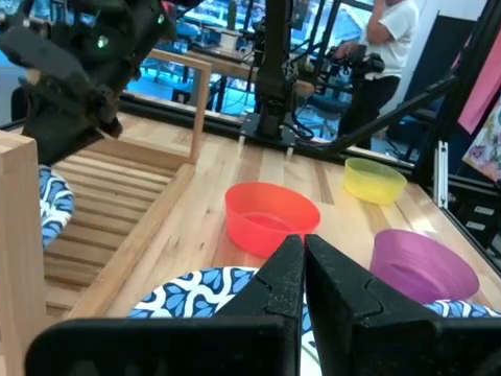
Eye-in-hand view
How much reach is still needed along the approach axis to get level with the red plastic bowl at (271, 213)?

About 0.341 meters, forward only.

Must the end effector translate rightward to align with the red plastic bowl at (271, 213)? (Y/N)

N

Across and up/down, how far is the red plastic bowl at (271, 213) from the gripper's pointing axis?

Shift 0.011 meters left and 0.136 meters down.

